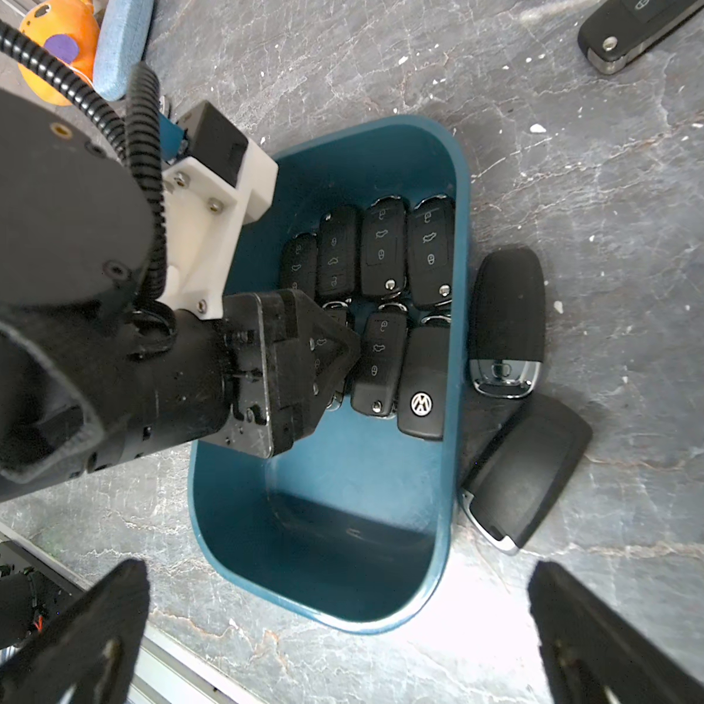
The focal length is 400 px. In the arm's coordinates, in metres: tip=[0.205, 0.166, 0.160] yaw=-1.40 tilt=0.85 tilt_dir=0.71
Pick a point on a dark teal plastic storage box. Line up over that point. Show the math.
Dark teal plastic storage box: pixel (324, 524)
Spot straight below the gripper: (449, 525)
Error right in the picture ~ -0.100 m
Error up in the picture ~ -0.015 m
Picture right, in the arm's axes = (cos(yaw), sin(yaw)) = (cos(-1.40), sin(-1.40)) = (0.170, -0.985)
Picture up, in the arm's axes = (-sin(yaw), cos(yaw)) = (0.985, 0.170)
Move = error right * picture right + error up * picture up = -0.100 * (0.170, -0.985) + (-0.015) * (0.985, 0.170) = (-0.032, 0.096) m
New position = tip + move = (0.205, 0.166) + (-0.032, 0.096) = (0.173, 0.262) m
Distance to move = sqrt((-0.032)**2 + 0.096**2) = 0.101 m
Lined up already (within 0.02 m)? 0.101 >= 0.02, so no
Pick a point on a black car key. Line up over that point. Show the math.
Black car key: pixel (433, 216)
Spot straight below the gripper: (449, 525)
Error right in the picture ~ -0.012 m
Error up in the picture ~ 0.161 m
Picture right, in the arm's axes = (cos(yaw), sin(yaw)) = (cos(-1.40), sin(-1.40)) = (0.170, -0.985)
Picture up, in the arm's axes = (-sin(yaw), cos(yaw)) = (0.985, 0.170)
Move = error right * picture right + error up * picture up = -0.012 * (0.170, -0.985) + 0.161 * (0.985, 0.170) = (0.157, 0.039) m
New position = tip + move = (0.205, 0.166) + (0.157, 0.039) = (0.362, 0.205) m
Distance to move = sqrt(0.157**2 + 0.039**2) = 0.162 m
Lined up already (within 0.02 m)? 0.162 >= 0.02, so no
